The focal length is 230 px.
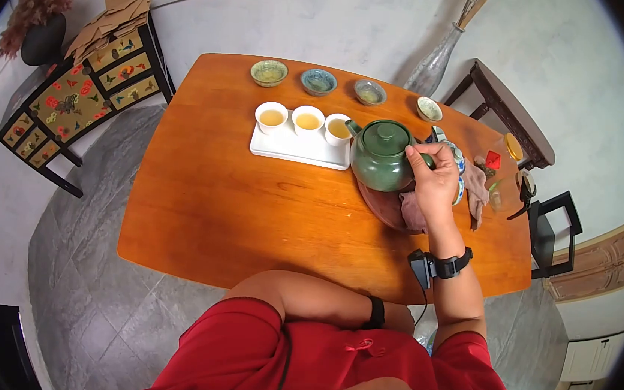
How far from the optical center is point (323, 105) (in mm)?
531

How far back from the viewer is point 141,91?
2.313ft

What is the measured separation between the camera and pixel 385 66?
50.87 inches

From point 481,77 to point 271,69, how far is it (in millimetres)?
1092

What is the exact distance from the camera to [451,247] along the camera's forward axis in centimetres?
29.9

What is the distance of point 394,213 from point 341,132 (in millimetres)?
193

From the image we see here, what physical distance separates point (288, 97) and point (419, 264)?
0.460m

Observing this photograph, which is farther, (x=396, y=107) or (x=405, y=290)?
(x=396, y=107)

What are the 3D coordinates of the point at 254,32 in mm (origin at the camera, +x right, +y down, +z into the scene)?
(-299, -867, 976)

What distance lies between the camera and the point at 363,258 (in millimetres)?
427

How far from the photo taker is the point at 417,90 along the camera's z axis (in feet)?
3.969

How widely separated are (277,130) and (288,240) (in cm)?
22.3

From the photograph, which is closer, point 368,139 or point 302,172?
point 368,139

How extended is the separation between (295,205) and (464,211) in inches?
17.75

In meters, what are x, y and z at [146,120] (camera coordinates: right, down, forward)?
(-1.160, -0.526, 1.259)

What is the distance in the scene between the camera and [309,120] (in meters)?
0.439

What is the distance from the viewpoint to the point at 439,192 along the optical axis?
28.8 cm

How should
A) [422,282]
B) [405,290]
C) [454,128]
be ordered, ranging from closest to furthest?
[422,282] → [405,290] → [454,128]

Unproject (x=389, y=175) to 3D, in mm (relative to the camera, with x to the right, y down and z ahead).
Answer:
(123, -31, 352)

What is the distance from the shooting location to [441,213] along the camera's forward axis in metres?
0.292

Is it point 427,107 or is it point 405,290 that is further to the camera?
point 427,107

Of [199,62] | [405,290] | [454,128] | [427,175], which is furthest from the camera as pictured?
[454,128]

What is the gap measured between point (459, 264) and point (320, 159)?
1.078ft
